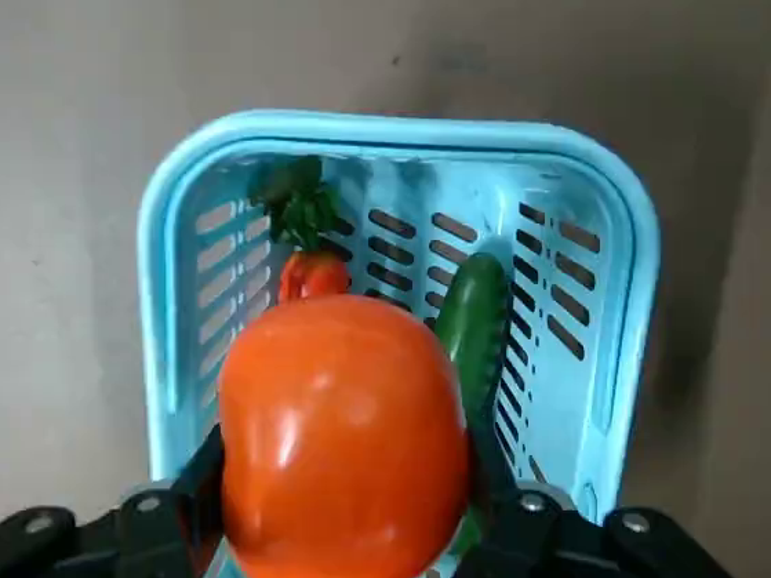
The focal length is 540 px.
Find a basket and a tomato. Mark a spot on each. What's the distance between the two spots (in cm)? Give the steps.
Basket: pixel (435, 192), depth ≈ 35.0 cm
Tomato: pixel (346, 437), depth ≈ 11.7 cm
Gap in the image plane ≈ 9.0 cm
Depth gap = 35.0 - 11.7 = 23.3 cm
Straight-line distance = √(gap in the image plane² + depth gap²) = √(9.0² + 23.3²) = 25.0 cm
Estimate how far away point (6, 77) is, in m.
0.331
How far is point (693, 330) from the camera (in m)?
0.374
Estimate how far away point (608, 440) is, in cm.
22.8
